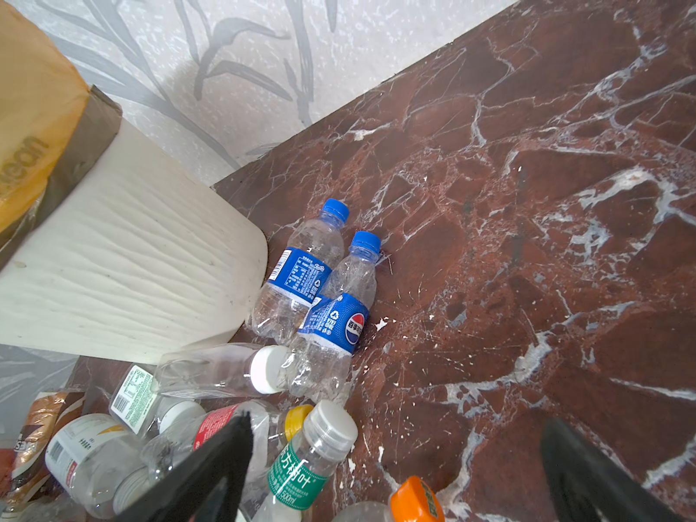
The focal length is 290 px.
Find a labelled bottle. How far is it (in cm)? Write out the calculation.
Position in the image: (314, 251)
Edges: (260, 337), (343, 203)
Size in the image = sqrt((343 - 260)**2 + (337 - 203)**2) = 158 px
Actual size ~ 15.8 cm
Distance from the camera = focal length * actual size / size in the image = 290 * 15.8 / 158 = 29.0 cm
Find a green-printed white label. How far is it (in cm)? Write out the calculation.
Position in the image: (296, 484)
Edges: (274, 462), (314, 499)
Size in the image = sqrt((314 - 274)**2 + (499 - 462)**2) = 54 px
Actual size ~ 3.8 cm
Distance from the camera = focal length * actual size / size in the image = 290 * 3.8 / 54 = 20.4 cm
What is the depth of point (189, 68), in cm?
49.2
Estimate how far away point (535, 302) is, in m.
0.226
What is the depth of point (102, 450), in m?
0.316
